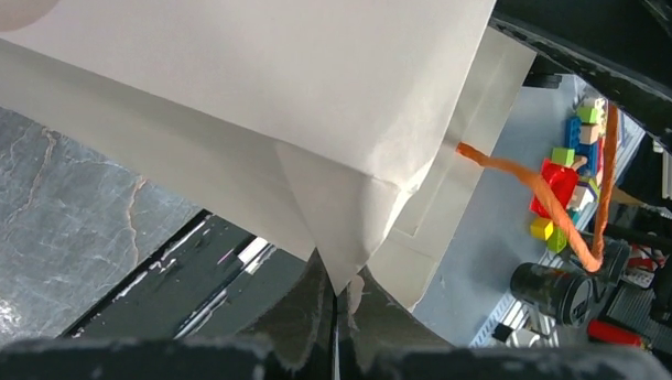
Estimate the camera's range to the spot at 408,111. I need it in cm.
Around 9.8 centimeters
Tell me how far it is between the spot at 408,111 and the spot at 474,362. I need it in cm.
Around 7.1 centimeters
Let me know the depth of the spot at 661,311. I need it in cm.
Around 295.7 centimeters
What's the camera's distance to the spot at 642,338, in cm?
Around 305.6 centimeters
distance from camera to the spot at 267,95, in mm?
Around 99 millimeters
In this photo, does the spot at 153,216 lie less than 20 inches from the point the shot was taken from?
Yes
